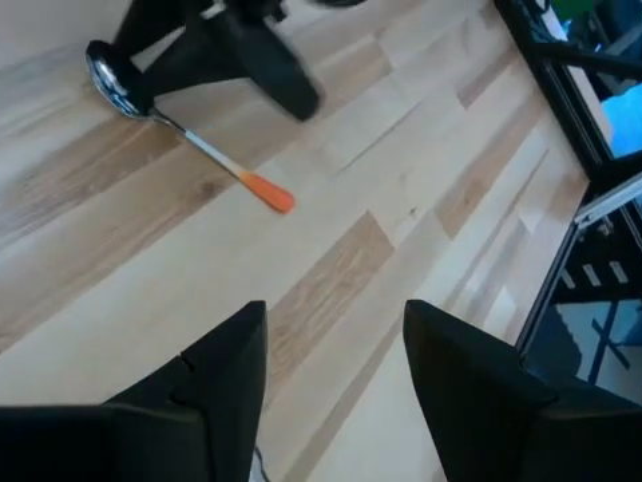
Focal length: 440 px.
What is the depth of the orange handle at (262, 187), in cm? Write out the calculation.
Real size ≈ 4.8 cm
Edges: (240, 173), (292, 207)
Size in the image = sqrt((292 - 240)^2 + (207 - 173)^2) = 62 px
Distance = focal length * real size / size in the image = 440 * 4.8 / 62 = 34.1 cm
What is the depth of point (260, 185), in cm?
33.3
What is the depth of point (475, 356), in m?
0.075
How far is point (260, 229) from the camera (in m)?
0.325
